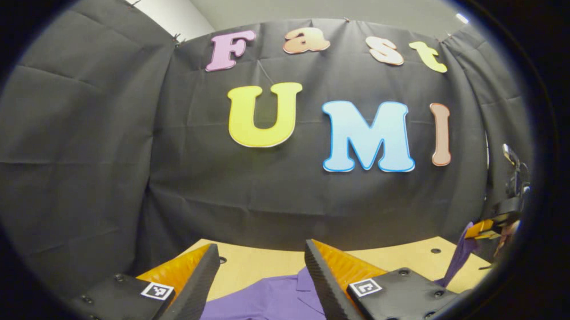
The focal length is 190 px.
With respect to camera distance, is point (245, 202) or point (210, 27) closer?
point (245, 202)

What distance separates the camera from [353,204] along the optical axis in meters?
0.662

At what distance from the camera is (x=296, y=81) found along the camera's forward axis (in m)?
0.815

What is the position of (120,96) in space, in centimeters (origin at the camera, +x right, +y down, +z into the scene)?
(-89.0, -41.7, 63.8)

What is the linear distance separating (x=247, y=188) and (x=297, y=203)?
22.7 cm

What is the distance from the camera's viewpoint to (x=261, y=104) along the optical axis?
829 millimetres

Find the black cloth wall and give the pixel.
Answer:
(83, 140)

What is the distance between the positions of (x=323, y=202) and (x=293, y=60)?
810 mm

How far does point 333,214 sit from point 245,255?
38.7 centimetres

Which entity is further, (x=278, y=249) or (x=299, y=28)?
(x=299, y=28)

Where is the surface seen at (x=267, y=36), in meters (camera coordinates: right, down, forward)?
(-0.076, -0.899, 0.913)

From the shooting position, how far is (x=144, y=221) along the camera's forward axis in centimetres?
79.9

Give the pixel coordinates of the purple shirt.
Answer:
(272,317)

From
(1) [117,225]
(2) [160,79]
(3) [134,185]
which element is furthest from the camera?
(2) [160,79]

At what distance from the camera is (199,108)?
2.887 ft

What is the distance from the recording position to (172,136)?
2.879 feet

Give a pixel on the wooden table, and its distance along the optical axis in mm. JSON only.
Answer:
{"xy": [266, 263], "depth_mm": 558}

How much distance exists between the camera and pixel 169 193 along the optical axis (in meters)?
0.825

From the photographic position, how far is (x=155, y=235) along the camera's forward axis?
0.825 m

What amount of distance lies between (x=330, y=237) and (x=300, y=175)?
0.318 metres
